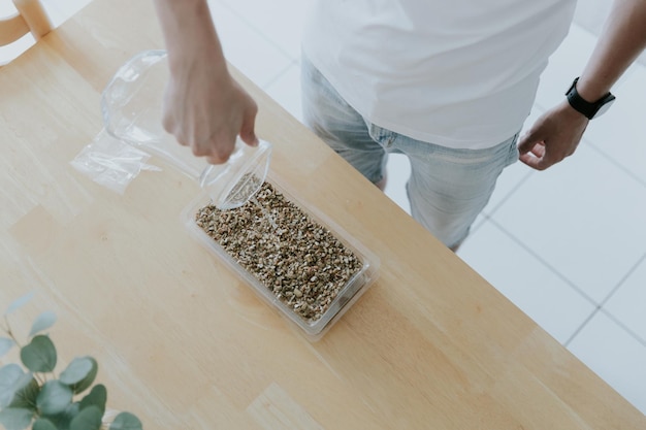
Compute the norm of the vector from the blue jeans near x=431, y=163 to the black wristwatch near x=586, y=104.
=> Approximately 26 centimetres.
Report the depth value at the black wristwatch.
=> Around 163 centimetres.
